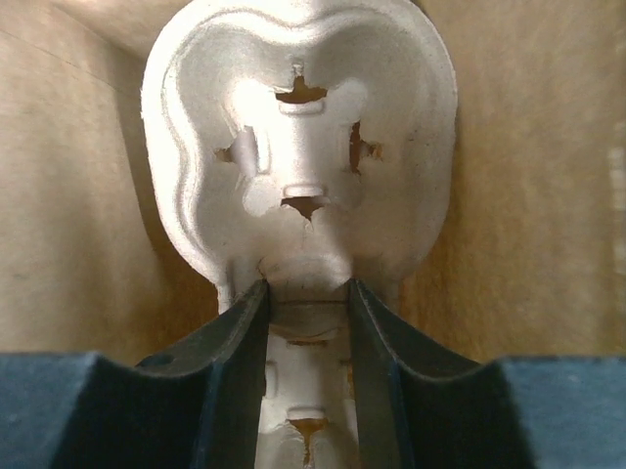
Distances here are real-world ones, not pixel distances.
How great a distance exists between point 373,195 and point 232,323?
3.01 inches

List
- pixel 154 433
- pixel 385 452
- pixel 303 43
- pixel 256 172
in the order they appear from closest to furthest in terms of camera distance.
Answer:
1. pixel 154 433
2. pixel 385 452
3. pixel 303 43
4. pixel 256 172

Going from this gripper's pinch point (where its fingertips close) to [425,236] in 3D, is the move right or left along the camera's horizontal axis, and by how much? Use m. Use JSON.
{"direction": "right", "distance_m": 0.043}

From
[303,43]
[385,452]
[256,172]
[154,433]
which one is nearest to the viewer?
[154,433]

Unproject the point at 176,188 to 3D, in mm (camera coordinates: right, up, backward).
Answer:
(-48, 18, -135)

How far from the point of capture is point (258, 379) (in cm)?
11.3

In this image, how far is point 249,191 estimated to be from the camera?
149mm

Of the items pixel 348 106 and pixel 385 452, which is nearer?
pixel 385 452

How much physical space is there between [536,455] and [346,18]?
0.129 m

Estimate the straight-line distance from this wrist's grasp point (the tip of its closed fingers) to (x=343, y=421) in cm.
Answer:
6.3

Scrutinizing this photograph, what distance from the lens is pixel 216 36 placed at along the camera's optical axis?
12.5cm

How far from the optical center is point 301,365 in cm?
15.8

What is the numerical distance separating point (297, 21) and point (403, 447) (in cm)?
12.2

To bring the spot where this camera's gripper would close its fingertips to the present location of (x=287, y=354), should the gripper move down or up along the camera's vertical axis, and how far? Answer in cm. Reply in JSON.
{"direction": "down", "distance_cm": 2.8}

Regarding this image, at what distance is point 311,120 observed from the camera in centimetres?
14.4

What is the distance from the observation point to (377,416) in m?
0.082

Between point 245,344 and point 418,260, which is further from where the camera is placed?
point 418,260

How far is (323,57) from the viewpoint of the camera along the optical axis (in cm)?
13.2

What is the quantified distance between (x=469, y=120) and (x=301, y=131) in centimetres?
5.9

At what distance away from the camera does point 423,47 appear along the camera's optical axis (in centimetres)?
12.7

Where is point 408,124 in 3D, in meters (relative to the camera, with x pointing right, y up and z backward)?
(0.034, 0.041, -0.136)

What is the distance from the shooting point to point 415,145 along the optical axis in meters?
0.137

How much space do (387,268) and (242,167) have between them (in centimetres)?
6.8

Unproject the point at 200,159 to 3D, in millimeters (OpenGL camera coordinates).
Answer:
(-40, 28, -137)

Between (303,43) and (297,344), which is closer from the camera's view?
(303,43)

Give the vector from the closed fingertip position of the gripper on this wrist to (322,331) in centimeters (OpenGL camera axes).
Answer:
(0.5, -1.7, 0.0)

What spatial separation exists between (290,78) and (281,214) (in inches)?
1.97
